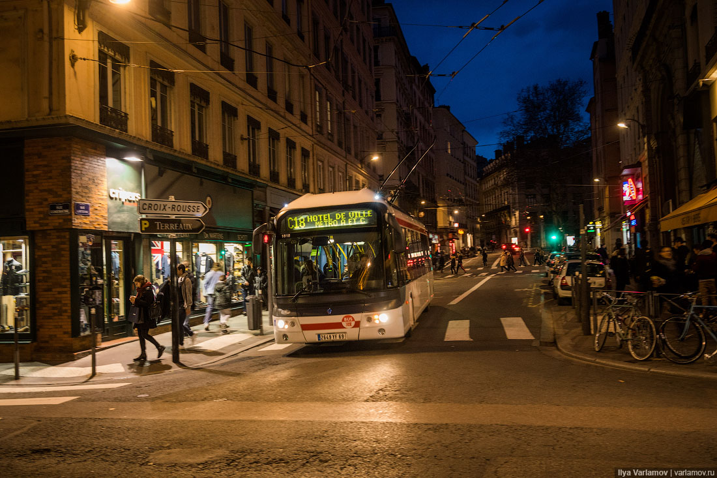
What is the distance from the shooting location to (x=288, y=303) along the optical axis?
11047 millimetres

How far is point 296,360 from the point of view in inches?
433

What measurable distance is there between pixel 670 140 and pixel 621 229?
26.1 metres

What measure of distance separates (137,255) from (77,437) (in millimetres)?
9588

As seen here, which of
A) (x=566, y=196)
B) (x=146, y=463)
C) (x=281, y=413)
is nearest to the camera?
(x=146, y=463)

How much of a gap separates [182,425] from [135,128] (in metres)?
10.9

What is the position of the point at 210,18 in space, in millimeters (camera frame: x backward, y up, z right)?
(-19938, 7478, -5033)

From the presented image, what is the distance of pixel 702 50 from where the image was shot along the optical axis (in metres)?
18.8

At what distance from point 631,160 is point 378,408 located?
37695 mm

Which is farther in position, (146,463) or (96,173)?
(96,173)

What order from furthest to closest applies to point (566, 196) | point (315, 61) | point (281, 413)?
1. point (566, 196)
2. point (315, 61)
3. point (281, 413)

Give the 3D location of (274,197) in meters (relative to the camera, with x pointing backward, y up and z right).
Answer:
(-25.52, 1.81, -3.67)

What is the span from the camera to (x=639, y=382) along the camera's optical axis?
789cm

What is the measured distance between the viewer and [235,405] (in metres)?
7.43

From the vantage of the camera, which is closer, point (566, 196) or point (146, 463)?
point (146, 463)

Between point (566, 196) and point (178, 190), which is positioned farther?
point (566, 196)

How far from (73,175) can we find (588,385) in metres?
11.1

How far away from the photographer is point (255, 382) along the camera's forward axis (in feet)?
29.7

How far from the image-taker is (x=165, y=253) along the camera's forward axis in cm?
1661

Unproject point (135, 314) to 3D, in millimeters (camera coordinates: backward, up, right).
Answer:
(-11633, -1497, -4408)

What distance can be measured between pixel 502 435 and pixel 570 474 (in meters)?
1.14

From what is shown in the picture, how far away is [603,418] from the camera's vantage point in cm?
612

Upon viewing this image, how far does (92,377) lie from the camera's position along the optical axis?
1075 cm
